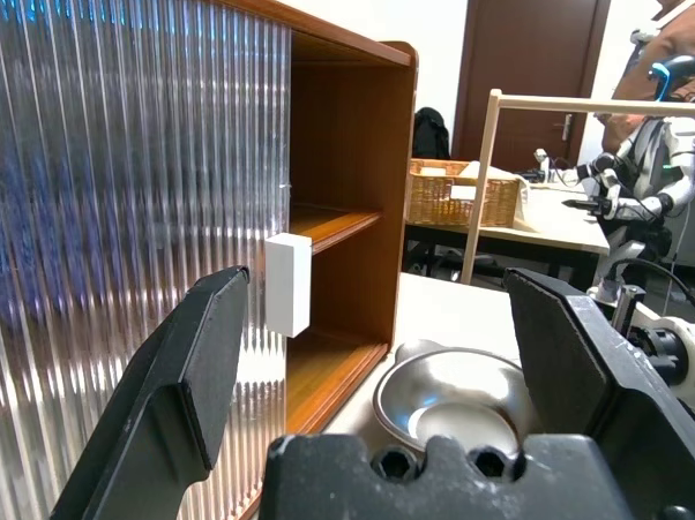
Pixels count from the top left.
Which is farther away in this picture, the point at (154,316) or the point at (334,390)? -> point at (334,390)
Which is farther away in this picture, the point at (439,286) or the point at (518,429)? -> point at (439,286)
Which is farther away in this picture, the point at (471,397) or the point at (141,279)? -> point at (471,397)
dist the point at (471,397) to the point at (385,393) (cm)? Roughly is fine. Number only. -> 9
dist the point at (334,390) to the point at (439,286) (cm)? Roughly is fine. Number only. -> 39
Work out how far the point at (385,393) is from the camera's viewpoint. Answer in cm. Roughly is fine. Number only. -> 39
